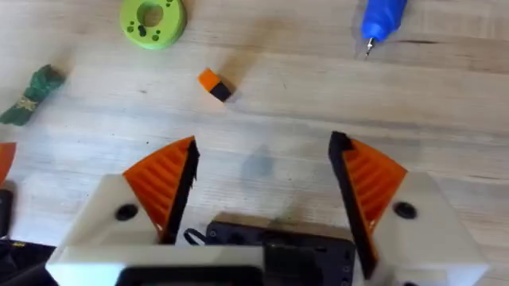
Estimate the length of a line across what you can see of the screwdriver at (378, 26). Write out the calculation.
Actual span ≈ 4.1 cm
Edges: (362, 22), (393, 31)
Apparent span = √((393 − 362)² + (31 − 22)²) = 32 px
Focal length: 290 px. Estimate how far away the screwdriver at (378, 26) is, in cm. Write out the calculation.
Depth = focal length × actual span / apparent span = 290 × 4.1 / 32 = 37.2 cm
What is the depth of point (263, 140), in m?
0.42
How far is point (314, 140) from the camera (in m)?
0.42
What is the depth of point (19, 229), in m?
0.43
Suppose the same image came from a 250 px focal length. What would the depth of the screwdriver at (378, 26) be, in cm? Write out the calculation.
Depth = focal length × actual span / apparent span = 250 × 4.1 / 32 = 32.0 cm
